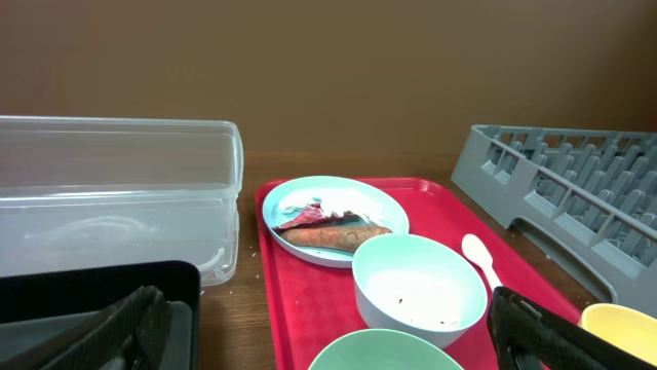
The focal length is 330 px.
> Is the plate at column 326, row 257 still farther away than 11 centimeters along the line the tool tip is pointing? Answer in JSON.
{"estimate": true}
